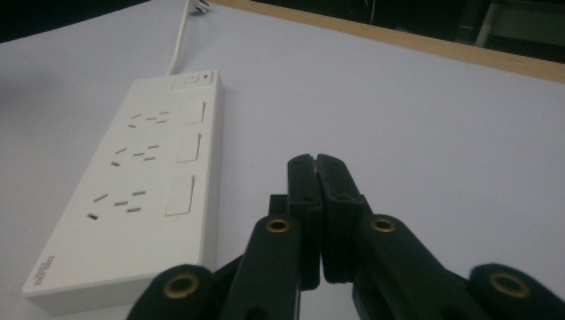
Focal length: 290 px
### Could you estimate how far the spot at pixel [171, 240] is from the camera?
It's about 15.3 centimeters away.

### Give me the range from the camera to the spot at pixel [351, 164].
Maybe 21.9 centimeters.

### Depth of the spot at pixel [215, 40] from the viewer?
The spot at pixel [215, 40] sits about 42.2 centimeters away.

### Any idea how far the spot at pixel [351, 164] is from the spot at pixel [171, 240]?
13.5 centimeters or so.

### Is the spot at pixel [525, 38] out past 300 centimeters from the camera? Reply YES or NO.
NO

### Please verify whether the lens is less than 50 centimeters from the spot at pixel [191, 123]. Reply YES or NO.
YES

